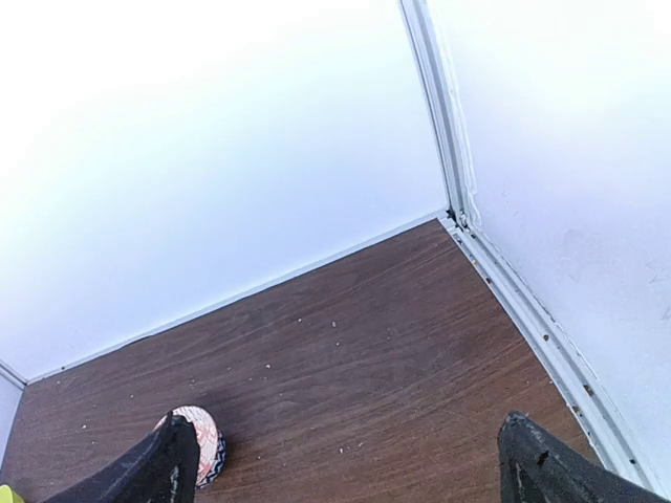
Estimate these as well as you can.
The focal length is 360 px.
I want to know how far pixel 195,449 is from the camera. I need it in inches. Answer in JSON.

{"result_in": 3.7}

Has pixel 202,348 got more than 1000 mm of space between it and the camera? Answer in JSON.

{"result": false}

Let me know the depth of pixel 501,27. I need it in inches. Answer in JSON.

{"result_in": 10.8}

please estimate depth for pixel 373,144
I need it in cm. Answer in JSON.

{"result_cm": 52.3}

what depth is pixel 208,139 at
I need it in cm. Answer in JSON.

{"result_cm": 46.8}

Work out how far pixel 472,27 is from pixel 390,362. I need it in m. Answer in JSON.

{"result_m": 0.409}

